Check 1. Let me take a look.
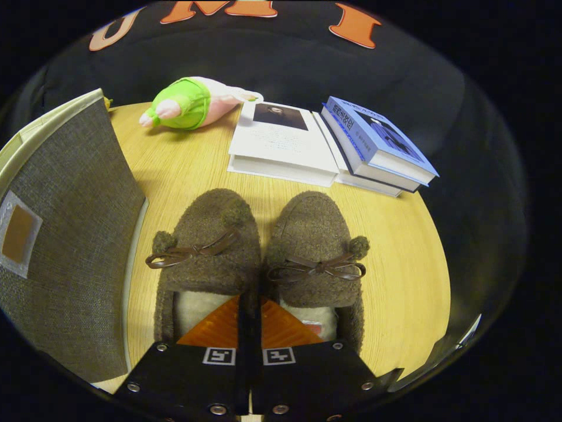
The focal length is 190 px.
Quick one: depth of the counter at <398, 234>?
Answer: Approximately 11.0 inches
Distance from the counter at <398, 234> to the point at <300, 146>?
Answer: Approximately 9.1 inches
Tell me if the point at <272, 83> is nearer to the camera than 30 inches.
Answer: Yes
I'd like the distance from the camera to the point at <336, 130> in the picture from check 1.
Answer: Approximately 13.5 inches
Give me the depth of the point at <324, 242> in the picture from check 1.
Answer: Approximately 5.9 inches
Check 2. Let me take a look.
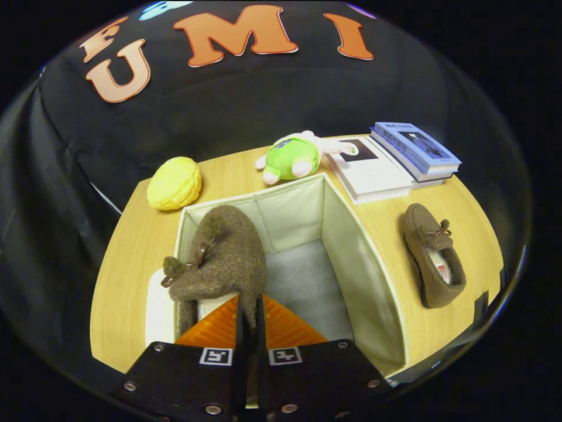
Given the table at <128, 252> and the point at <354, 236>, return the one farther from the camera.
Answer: The table at <128, 252>
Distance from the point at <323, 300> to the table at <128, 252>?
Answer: Approximately 18.3 inches
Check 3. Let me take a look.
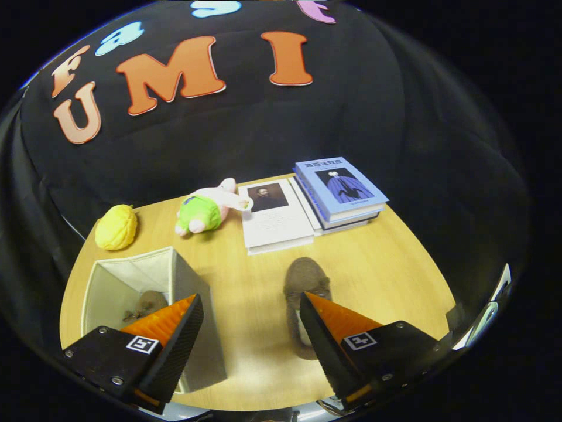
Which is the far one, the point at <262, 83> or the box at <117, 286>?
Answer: The point at <262, 83>
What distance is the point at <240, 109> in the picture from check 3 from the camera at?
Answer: Approximately 22.2 inches
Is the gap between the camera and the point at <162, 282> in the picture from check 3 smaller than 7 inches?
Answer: No
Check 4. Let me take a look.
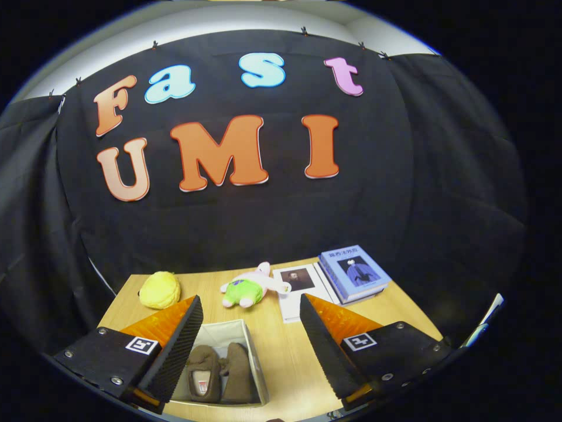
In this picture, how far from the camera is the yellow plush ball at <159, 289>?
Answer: Approximately 18.9 inches
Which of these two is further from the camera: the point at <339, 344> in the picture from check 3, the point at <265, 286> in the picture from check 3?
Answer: The point at <265, 286> in the picture from check 3
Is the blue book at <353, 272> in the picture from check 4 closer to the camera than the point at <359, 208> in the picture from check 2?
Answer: No
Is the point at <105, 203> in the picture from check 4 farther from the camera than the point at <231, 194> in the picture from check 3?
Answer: Yes
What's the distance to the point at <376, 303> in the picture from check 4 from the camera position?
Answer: Approximately 20.6 inches
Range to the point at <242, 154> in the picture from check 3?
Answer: Approximately 27.1 inches
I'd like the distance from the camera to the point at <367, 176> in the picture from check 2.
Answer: Approximately 15.8 inches
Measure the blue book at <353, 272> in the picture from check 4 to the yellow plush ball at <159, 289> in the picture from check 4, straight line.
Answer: Approximately 25.0 inches
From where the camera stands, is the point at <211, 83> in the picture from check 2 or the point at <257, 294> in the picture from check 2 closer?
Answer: The point at <257, 294> in the picture from check 2
